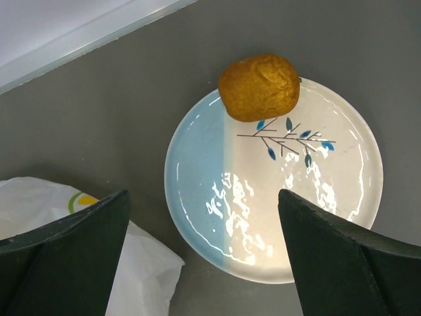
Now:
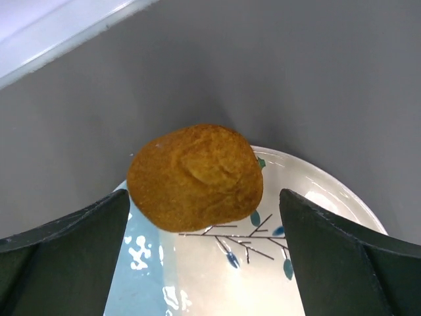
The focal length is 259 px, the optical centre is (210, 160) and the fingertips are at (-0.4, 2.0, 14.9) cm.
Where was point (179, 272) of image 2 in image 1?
[234, 161]
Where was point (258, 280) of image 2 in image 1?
[287, 168]
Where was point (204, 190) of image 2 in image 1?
[268, 85]
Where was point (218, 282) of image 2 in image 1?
[260, 169]
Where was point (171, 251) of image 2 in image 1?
[230, 146]
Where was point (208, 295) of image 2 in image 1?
[252, 178]
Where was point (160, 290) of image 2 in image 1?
[219, 174]
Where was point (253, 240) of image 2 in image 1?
[286, 140]
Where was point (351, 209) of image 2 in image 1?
[353, 124]
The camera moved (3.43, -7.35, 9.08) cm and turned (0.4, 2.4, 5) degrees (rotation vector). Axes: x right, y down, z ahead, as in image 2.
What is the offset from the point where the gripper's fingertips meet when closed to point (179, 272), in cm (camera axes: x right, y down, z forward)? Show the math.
In image 1: (234, 161)
Lens distortion: small
With the camera's turn undone = (234, 161) rotated by (-0.4, -2.4, -5) degrees = (223, 161)
Shift in y = 161 − 272 = -111 px
Pixels from centre = 161 − 160 = 1 px
Depth = (focal length × move down − pixels from centre × move ahead) ÷ shift = (259 × (-7.35) − 1 × 9.08) ÷ (-111) = (-1903.65 − 9.08) ÷ (-111) = -1912.73 ÷ (-111) = 17.2 cm
Right of the camera = (x − centre x) × depth ÷ focal length = (179 − 210) × 17.2 ÷ 259 = -2.1 cm
Down from the camera = (y − centre y) × depth ÷ focal length = (272 − 160) × 17.2 ÷ 259 = 7.4 cm
From the fingertips = (right, down, depth) − fingertips = (-2.1, 7.4, 17.2) − (-0.4, 2.0, 14.9) = (-1.7, 5.4, 2.3) cm
Between the fingers? no
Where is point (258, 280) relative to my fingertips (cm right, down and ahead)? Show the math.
In image 1: (287, 168)
Lens distortion: small
With the camera's turn undone = (287, 168) rotated by (-0.4, -2.4, -5) degrees = (276, 164)
Shift in y = 164 − 280 = -116 px
Pixels from centre = 164 − 160 = 4 px
Depth = (focal length × move down − pixels from centre × move ahead) ÷ shift = (259 × (-7.35) − 4 × 9.08) ÷ (-116) = (-1903.65 − 36.32) ÷ (-116) = -1939.97 ÷ (-116) = 16.7 cm
Right of the camera = (x − centre x) × depth ÷ focal length = (258 − 210) × 16.7 ÷ 259 = 3.1 cm
Down from the camera = (y − centre y) × depth ÷ focal length = (280 − 160) × 16.7 ÷ 259 = 7.7 cm
From the fingertips = (right, down, depth) − fingertips = (3.1, 7.7, 16.7) − (-0.4, 2.0, 14.9) = (3.5, 5.7, 1.8) cm
Between the fingers? no
